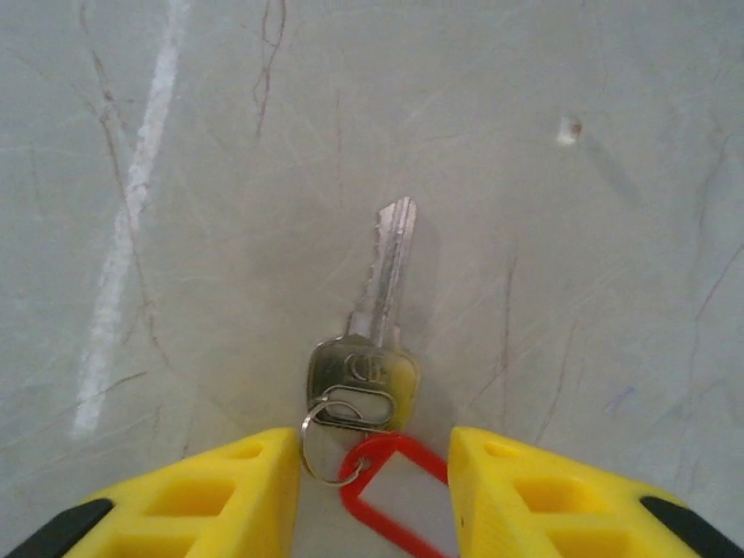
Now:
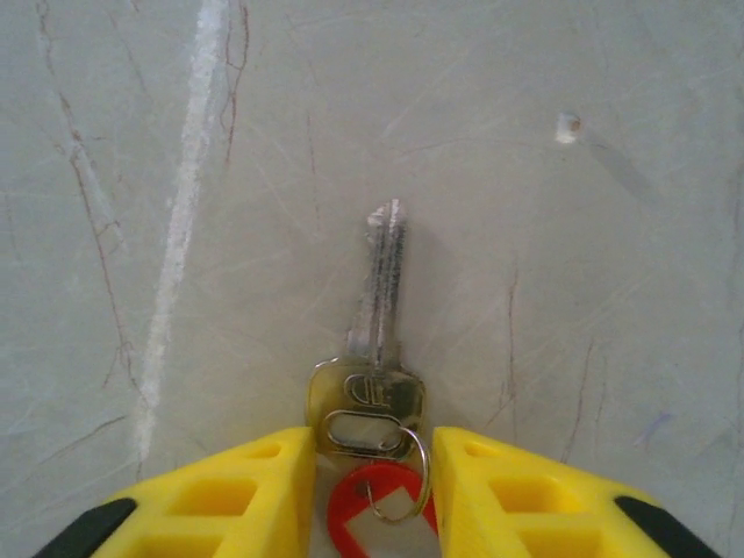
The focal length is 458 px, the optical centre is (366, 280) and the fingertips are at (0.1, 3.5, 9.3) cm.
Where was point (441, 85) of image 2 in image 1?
[461, 80]
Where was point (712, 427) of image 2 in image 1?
[667, 399]
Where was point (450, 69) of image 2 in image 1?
[470, 66]
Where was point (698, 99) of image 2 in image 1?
[679, 115]
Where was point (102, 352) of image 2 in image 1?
[125, 310]
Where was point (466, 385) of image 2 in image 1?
[465, 356]
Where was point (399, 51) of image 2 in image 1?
[425, 45]
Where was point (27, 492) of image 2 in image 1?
[43, 442]
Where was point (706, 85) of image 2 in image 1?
[686, 103]
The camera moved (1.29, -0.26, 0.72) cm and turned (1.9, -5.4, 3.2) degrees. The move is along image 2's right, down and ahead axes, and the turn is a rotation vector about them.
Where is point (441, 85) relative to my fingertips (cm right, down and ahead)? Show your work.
Same point in image 1: (461, 80)
Lens distortion: small
Corrected for the turn = (461, 80) rotated by (-1.9, 5.4, -3.2) degrees = (494, 87)
Disparity in x = 494 − 441 = 53 px
Pixels from centre = 494 − 366 = 128 px
Depth = (focal length × move right − pixels from centre × move ahead) ÷ disparity = (458 × 1.29 − 128 × 0.72) ÷ 53 = (590.82 − 92.16) ÷ 53 = 498.66 ÷ 53 = 9.4 cm
Right of the camera = (x − centre x) × depth ÷ focal length = (441 − 366) × 9.4 ÷ 458 = 1.5 cm
Down from the camera = (y − centre y) × depth ÷ focal length = (85 − 280) × 9.4 ÷ 458 = -4.0 cm
From the fingertips = (right, down, depth) − fingertips = (1.5, -4.0, 9.4) − (0.1, 3.5, 9.3) = (1.4, -7.5, 0.1) cm
If I closed now, would that point be between the fingertips? no
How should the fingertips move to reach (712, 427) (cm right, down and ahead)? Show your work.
Same point in image 1: (667, 399)
Lens distortion: small
Corrected for the turn = (667, 399) rotated by (-1.9, 5.4, -3.2) degrees = (744, 405)
Disparity in x = 744 − 712 = 32 px
Pixels from centre = 744 − 366 = 378 px
Depth = (focal length × move right − pixels from centre × move ahead) ÷ disparity = (458 × 1.29 − 378 × 0.72) ÷ 32 = (590.82 − 272.16) ÷ 32 = 318.66 ÷ 32 = 10.0 cm
Right of the camera = (x − centre x) × depth ÷ focal length = (712 − 366) × 10.0 ÷ 458 = 7.6 cm
Down from the camera = (y − centre y) × depth ÷ focal length = (427 − 280) × 10.0 ÷ 458 = 3.2 cm
From the fingertips = (right, down, depth) − fingertips = (7.6, 3.2, 10.0) − (0.1, 3.5, 9.3) = (7.5, -0.3, 0.7) cm
If I closed now, would that point be between the fingertips? no
